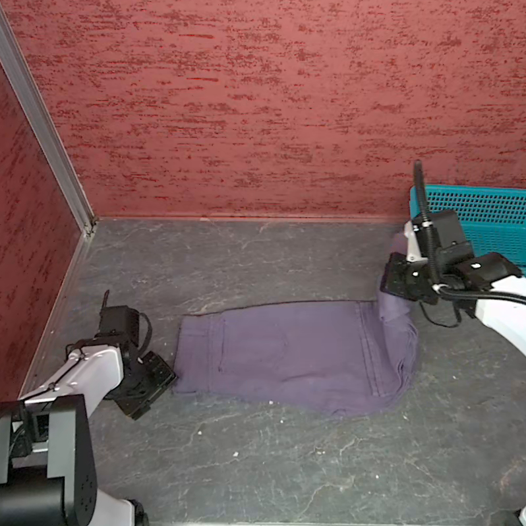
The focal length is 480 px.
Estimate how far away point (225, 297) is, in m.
1.09
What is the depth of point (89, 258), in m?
1.16
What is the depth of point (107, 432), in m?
0.89
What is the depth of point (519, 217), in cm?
120.7
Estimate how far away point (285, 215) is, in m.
1.27
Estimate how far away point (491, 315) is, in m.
0.59
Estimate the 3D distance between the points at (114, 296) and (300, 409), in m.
0.50
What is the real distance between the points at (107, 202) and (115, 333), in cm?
59.3
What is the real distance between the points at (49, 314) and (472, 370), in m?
0.95
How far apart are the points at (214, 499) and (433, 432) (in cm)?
41.5
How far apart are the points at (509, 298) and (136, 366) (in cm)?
53.1
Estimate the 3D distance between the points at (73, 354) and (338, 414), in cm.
48.9
